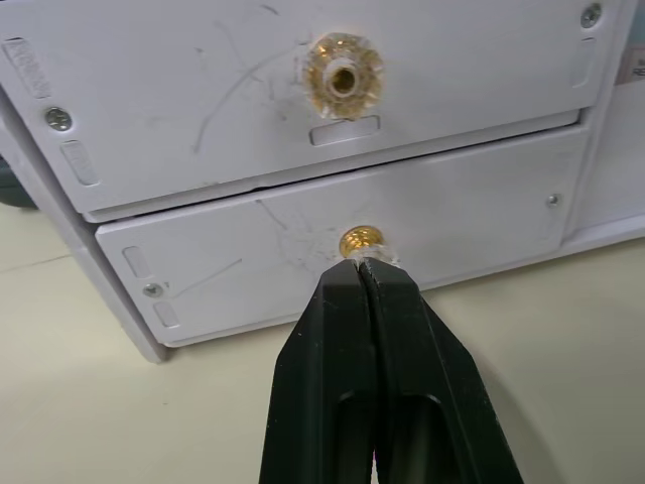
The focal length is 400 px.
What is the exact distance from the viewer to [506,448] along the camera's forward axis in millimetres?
53

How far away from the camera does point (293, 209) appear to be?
119 millimetres

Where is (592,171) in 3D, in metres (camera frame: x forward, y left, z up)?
(0.141, -0.098, 0.024)

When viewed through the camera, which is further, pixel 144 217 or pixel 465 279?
pixel 465 279

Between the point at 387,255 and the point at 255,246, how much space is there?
0.042 m

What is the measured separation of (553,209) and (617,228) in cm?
4.1

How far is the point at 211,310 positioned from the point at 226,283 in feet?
0.042

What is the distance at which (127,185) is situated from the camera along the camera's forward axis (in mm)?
107

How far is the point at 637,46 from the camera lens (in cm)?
12.2

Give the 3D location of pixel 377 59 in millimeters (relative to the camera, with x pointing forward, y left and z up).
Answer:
(100, -14, 45)

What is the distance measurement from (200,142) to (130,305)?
0.065 metres

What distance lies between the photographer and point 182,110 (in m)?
0.100

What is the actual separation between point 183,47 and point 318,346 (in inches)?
2.98

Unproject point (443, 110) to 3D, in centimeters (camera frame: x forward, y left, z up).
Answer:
(11.0, -3.4, 3.6)

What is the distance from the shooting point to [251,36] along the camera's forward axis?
0.307 ft

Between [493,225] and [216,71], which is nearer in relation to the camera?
[216,71]

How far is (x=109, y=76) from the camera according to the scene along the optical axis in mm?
93

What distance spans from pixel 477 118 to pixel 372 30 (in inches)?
1.56

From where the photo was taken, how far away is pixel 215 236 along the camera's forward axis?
0.392 ft

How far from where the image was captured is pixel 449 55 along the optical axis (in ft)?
0.336
